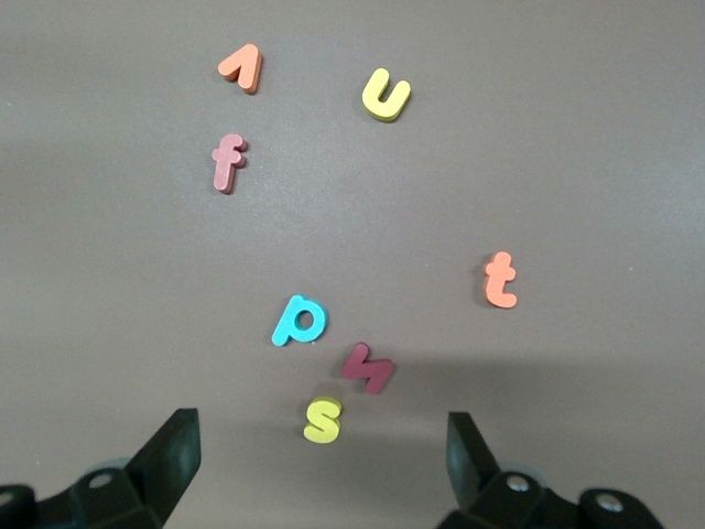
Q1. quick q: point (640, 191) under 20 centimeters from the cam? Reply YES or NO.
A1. NO

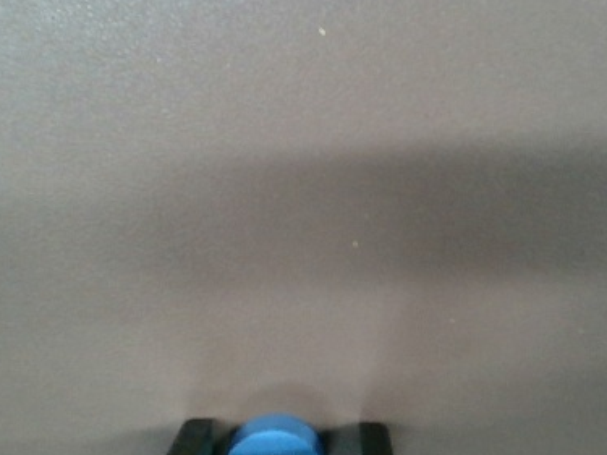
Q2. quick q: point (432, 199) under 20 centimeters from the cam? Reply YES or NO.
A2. YES

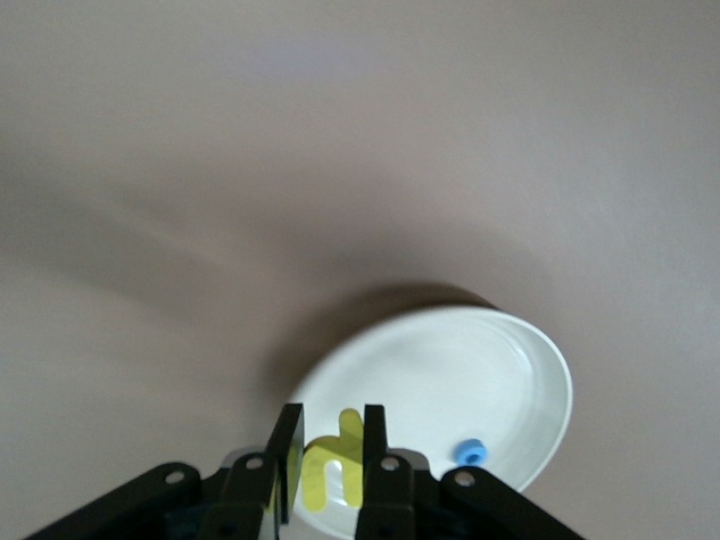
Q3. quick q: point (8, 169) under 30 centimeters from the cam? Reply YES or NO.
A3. YES

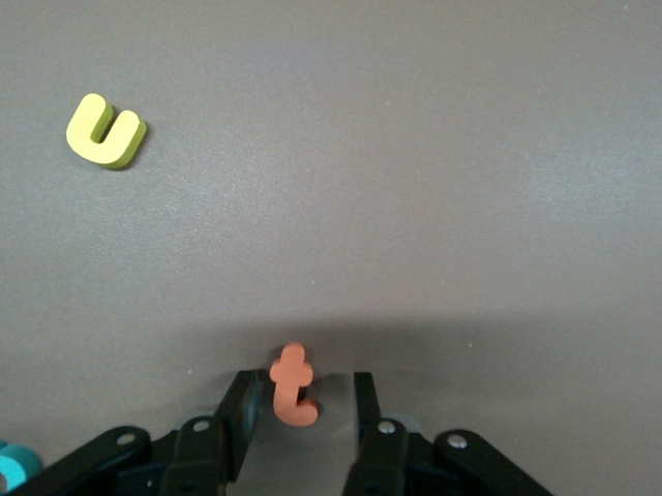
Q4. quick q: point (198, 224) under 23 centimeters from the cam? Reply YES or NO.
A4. YES

